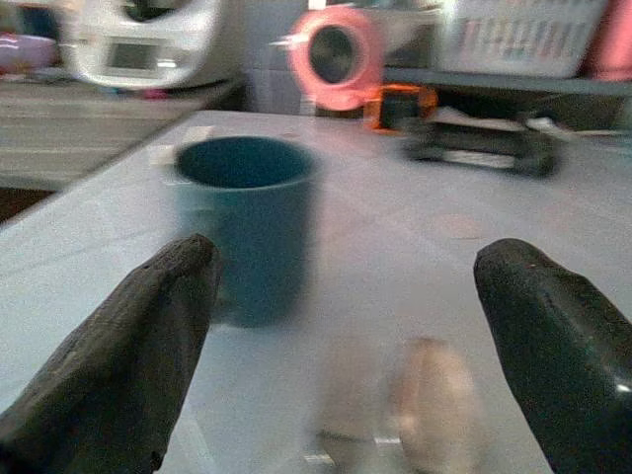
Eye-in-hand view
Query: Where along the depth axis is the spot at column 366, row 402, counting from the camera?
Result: 0.177m
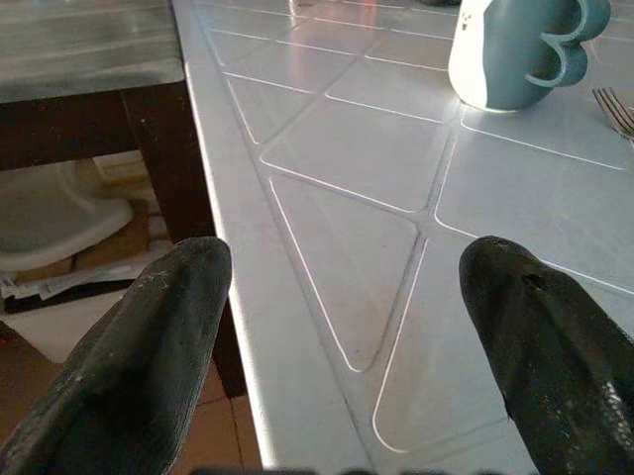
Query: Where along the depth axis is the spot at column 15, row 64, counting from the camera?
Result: 0.350m
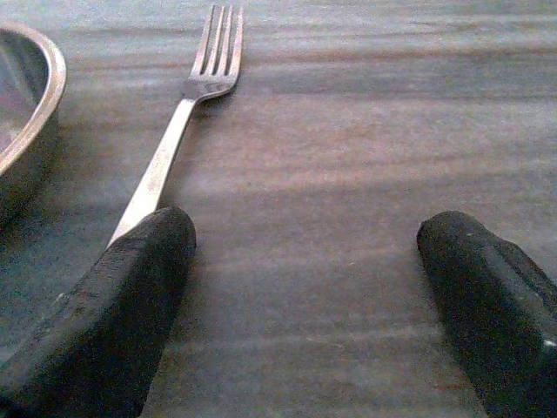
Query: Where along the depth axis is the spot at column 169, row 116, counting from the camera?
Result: 0.141m
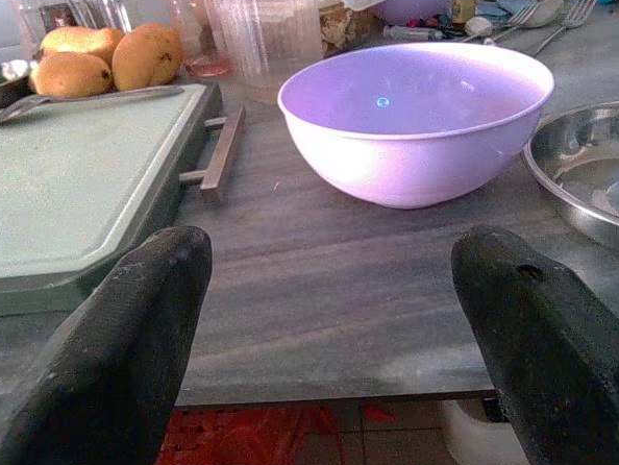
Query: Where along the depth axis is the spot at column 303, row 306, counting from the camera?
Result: 0.185m
